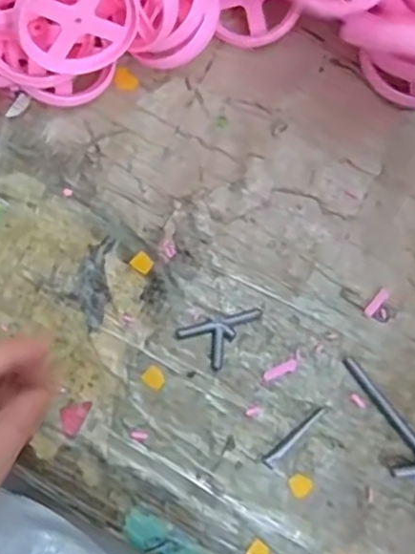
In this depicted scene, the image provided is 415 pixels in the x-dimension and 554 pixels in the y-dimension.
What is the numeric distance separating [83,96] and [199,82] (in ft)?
0.238

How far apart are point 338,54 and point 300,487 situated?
25.0cm

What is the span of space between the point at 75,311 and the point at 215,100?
0.150 metres

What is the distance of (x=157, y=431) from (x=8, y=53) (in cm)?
22.6

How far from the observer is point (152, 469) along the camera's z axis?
346 mm

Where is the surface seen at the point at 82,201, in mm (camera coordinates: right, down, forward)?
(-73, -45, 357)

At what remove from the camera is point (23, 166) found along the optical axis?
356 mm

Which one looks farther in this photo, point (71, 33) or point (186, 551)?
point (186, 551)

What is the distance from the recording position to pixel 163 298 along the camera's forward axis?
1.165ft

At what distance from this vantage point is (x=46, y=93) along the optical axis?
1.128ft

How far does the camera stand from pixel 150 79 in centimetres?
36.6

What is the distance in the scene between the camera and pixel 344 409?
0.359 meters

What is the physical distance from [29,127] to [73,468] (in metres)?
0.192

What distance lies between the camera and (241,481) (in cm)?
34.8

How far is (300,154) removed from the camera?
1.216 feet

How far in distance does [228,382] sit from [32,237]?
137 mm

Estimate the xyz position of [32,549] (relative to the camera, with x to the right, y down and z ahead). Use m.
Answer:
(-0.101, 0.154, 0.381)

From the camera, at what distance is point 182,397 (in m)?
0.350

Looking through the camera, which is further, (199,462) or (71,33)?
(199,462)

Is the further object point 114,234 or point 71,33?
point 114,234

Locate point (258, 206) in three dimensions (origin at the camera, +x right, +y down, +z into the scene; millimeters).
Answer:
(29, -42, 364)
